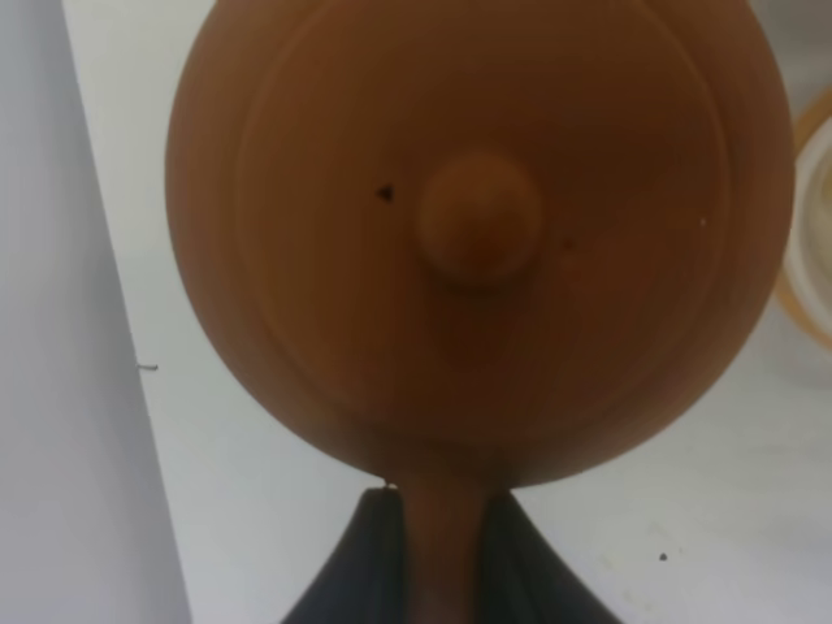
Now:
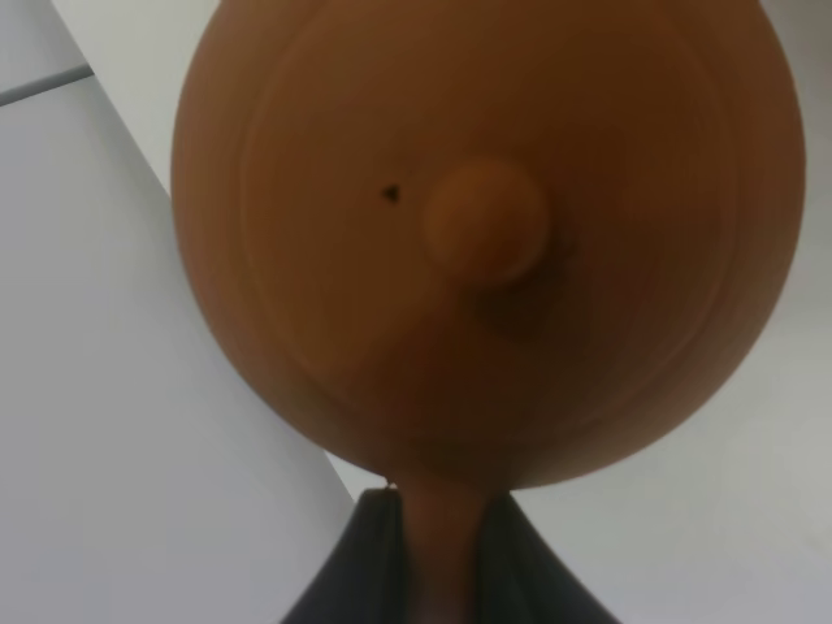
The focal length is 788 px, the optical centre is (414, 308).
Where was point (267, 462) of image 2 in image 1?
[64, 381]
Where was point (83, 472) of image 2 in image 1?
out of view
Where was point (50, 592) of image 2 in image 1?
out of view
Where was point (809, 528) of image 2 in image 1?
[602, 547]
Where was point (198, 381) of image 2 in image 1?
[22, 267]
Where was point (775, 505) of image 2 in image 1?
[579, 518]
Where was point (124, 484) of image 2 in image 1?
out of view
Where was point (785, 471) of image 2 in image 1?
[600, 484]
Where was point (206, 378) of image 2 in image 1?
[32, 267]
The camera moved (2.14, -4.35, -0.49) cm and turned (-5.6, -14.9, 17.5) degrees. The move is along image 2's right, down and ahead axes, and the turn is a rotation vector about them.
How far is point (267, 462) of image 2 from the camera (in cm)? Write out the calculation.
In image 1: (64, 381)
Lens distortion: small
Corrected for the turn = (64, 381) rotated by (5.6, 14.9, -17.5) degrees = (311, 366)
Parallax in y = 366 - 462 = -96 px
Pixels from centre = 366 - 308 = 58 px
Depth = (focal length · move down - pixels from centre · move ahead) / parallax = (788 · (-4.35) - 58 · (-0.49)) / (-96) = (-3427.8 - (-28.42)) / (-96) = -3399.38 / (-96) = 35.4 cm
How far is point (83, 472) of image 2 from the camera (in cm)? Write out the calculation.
In image 1: out of view, so can't triangulate
Estimated depth ≈ 30.4 cm
